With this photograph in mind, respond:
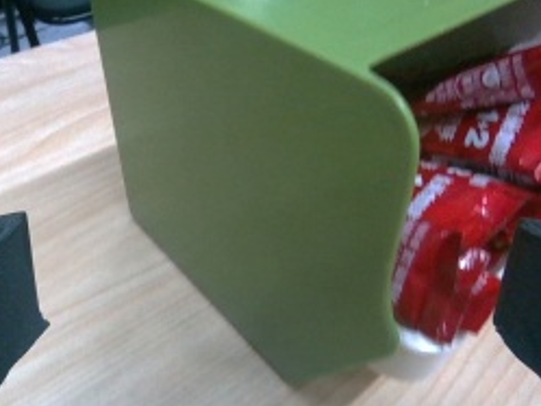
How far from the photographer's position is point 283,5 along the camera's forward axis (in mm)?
125

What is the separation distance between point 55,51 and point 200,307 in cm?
28.9

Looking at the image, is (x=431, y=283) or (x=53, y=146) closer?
(x=431, y=283)

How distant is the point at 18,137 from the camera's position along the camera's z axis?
0.289 meters

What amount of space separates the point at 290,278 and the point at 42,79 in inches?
11.59

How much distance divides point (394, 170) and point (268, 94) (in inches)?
1.50

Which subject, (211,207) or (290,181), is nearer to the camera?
(290,181)

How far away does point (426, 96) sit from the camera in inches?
6.79

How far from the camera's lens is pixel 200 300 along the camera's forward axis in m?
0.207

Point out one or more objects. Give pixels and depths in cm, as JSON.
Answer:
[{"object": "red sachets", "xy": [511, 142], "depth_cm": 15.3}, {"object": "green cover", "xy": [272, 161], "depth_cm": 12.8}]

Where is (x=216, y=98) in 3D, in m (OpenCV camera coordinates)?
(-0.016, -0.030, 0.136)

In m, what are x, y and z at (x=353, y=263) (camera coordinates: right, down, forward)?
(0.020, 0.015, 0.119)

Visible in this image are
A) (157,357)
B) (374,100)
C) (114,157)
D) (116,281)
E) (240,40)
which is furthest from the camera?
(114,157)

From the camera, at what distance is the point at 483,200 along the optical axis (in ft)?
0.477

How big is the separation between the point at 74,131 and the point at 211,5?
8.26 inches

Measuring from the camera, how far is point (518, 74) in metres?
0.153

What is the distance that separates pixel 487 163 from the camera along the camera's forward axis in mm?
156

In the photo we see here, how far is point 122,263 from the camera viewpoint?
0.720ft
